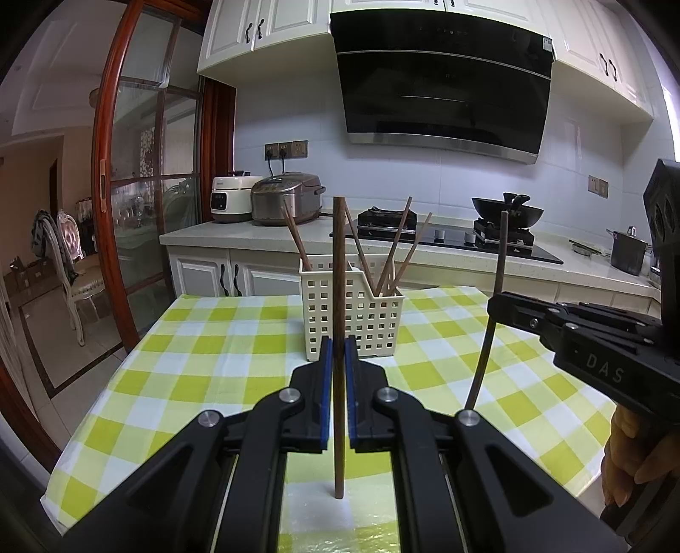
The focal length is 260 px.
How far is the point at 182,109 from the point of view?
40.73 inches

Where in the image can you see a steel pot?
(629, 253)

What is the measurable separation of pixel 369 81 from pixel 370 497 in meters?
1.218

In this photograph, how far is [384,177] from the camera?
1196 millimetres

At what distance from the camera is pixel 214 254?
910mm

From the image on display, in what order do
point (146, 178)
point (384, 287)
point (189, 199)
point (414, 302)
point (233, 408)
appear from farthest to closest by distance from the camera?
1. point (189, 199)
2. point (146, 178)
3. point (414, 302)
4. point (384, 287)
5. point (233, 408)

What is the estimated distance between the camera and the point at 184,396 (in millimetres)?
292

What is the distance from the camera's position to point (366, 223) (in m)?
0.933

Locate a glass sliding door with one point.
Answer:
(145, 179)

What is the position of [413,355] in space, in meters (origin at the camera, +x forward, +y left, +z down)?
(0.408, -0.122, 0.124)

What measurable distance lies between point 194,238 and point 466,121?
120.9 centimetres

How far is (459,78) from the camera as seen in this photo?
72.7cm

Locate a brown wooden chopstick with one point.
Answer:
(339, 272)

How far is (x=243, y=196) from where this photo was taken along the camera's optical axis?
1.114m

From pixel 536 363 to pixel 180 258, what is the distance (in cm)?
123.2

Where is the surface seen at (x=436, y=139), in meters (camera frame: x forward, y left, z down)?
(0.982, -0.427, -0.617)

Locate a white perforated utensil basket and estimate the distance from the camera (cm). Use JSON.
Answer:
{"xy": [357, 315], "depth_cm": 36.9}

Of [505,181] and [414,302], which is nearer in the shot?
[414,302]

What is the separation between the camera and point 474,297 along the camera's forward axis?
62.1cm

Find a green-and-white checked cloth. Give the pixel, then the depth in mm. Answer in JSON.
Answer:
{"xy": [221, 366], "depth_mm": 365}

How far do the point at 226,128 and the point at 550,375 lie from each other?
1764mm

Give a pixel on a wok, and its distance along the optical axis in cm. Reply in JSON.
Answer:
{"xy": [513, 209], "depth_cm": 71.9}

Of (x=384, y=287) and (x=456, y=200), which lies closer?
(x=384, y=287)
